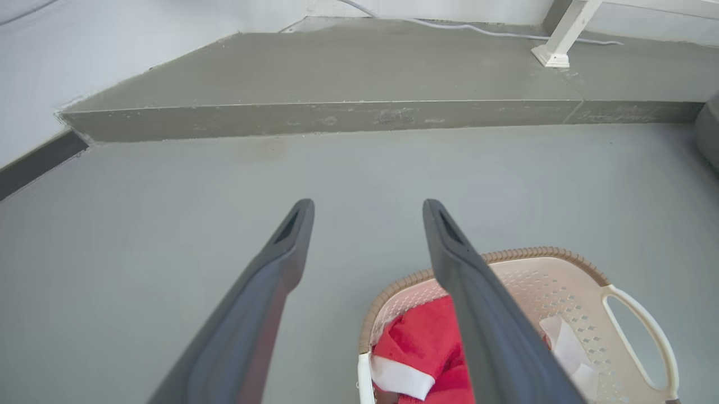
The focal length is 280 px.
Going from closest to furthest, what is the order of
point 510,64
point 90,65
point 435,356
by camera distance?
point 435,356 < point 90,65 < point 510,64

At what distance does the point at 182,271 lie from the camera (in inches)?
15.77

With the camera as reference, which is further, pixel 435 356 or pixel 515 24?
pixel 515 24

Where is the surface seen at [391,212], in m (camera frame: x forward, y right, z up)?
(0.482, 0.057, -0.034)

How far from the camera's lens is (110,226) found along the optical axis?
427 millimetres

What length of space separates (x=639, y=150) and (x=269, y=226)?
2.815ft

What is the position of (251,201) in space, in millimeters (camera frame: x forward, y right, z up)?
(473, -186, -14)

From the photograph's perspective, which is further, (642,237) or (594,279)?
(642,237)

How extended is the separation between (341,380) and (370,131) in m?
0.45

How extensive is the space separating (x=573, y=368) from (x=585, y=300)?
0.261ft

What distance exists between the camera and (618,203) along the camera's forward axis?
0.53 metres

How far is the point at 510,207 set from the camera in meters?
0.51

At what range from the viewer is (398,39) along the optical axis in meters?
0.66

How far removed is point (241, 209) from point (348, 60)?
390mm

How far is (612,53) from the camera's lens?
746 millimetres

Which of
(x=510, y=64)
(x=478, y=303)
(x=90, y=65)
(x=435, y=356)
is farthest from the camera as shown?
(x=510, y=64)

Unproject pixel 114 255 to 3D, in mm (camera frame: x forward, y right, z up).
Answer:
(403, -375, -95)

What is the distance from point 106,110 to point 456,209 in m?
0.64

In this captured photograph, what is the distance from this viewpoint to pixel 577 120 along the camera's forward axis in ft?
2.12

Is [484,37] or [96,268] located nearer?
[96,268]

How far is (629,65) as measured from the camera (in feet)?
2.36

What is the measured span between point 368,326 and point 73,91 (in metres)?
0.61

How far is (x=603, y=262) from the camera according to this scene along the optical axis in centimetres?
46.1
